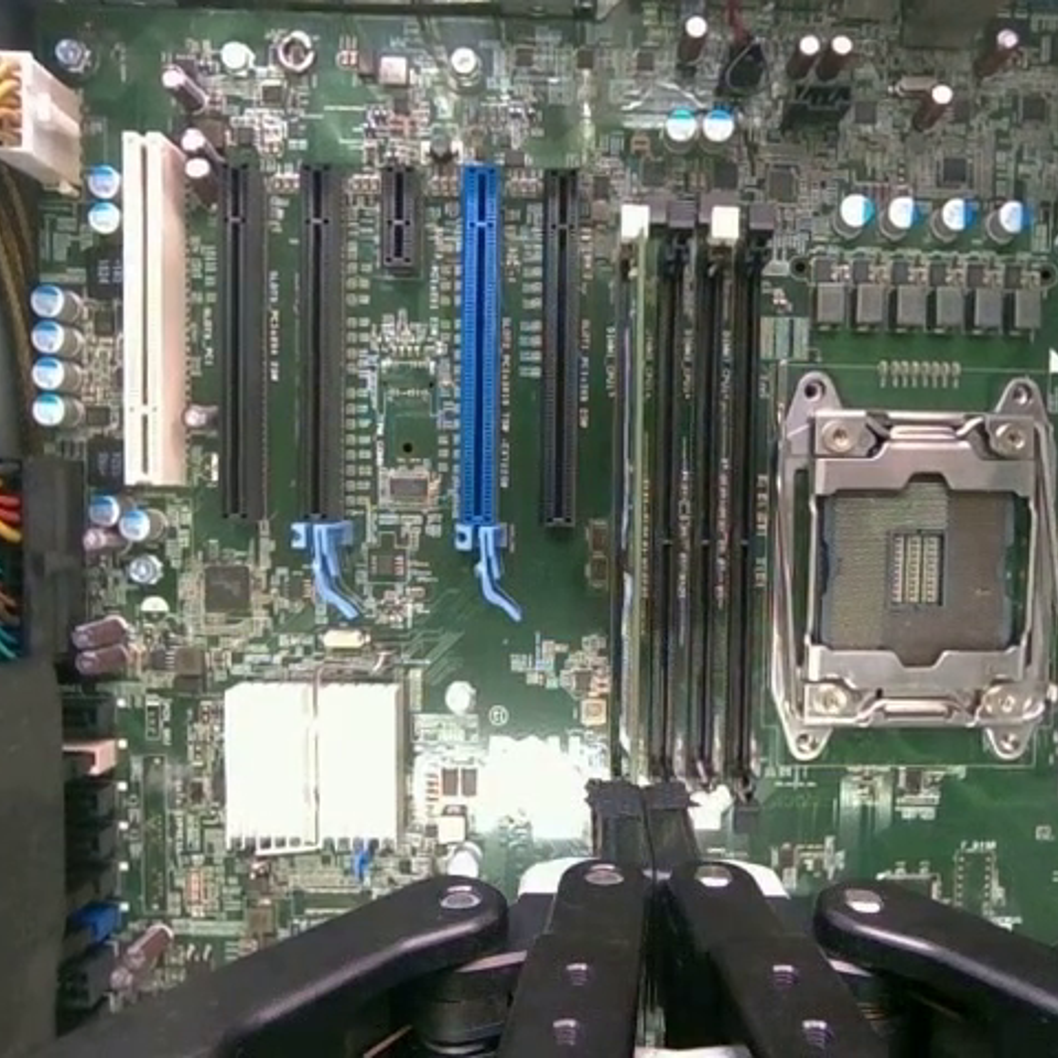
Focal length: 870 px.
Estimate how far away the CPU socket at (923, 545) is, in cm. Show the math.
Real size ≈ 8.3 cm
Opposite edges: (921, 725), (926, 412)
Apparent size = √((926 − 921)² + (725 − 412)²) = 313 px
Depth = focal length × real size / apparent size = 870 × 8.3 / 313 = 23.1 cm
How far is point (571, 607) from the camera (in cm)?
23.2
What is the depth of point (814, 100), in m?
0.220
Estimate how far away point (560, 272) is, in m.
0.224
